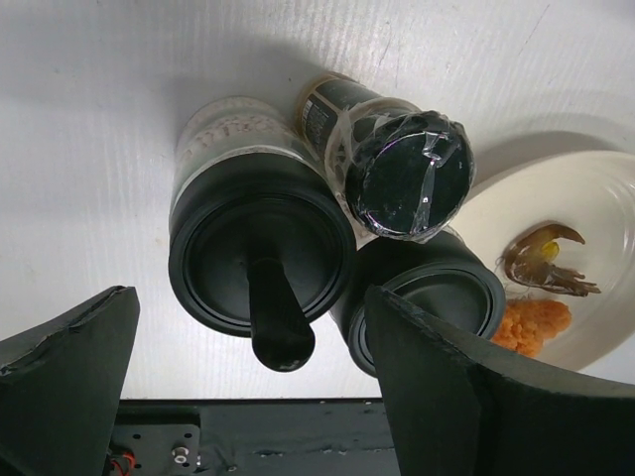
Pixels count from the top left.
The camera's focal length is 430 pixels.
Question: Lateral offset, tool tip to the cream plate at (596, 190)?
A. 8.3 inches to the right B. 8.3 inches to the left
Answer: A. 8.3 inches to the right

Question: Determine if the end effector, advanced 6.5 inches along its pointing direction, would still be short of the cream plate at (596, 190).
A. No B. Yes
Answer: A. No

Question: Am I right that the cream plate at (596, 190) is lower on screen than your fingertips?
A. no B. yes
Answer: A. no

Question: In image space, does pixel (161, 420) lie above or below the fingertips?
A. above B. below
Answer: B. below

